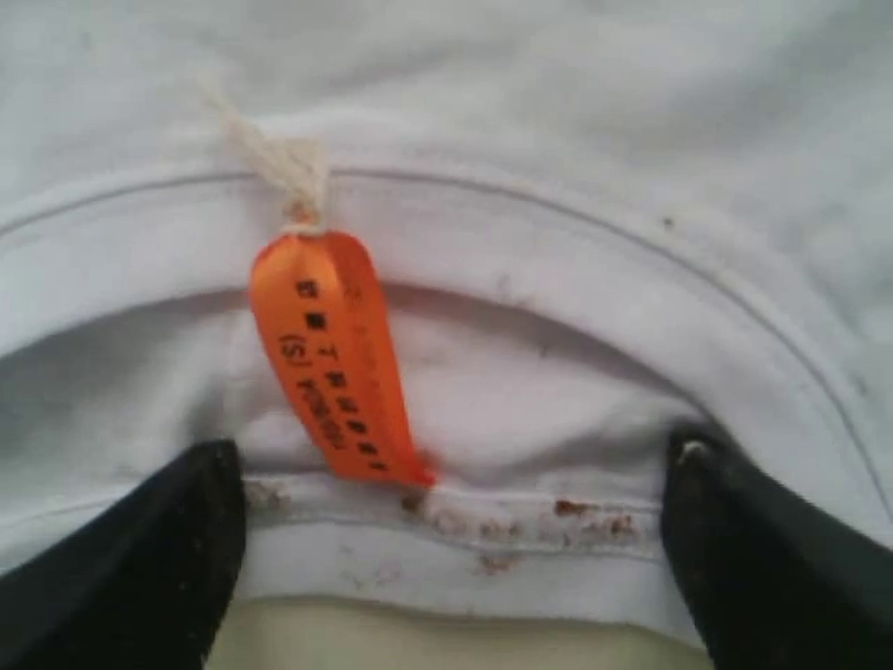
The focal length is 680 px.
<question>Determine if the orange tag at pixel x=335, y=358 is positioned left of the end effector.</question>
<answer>yes</answer>
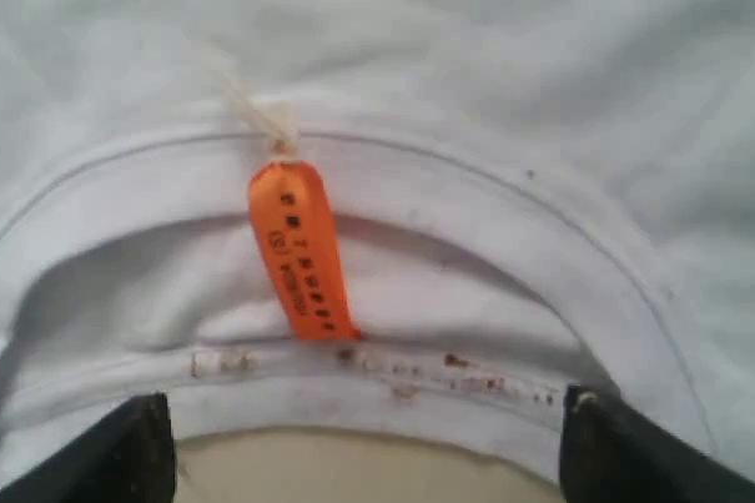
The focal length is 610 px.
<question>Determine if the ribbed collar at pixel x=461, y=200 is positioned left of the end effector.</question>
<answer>no</answer>
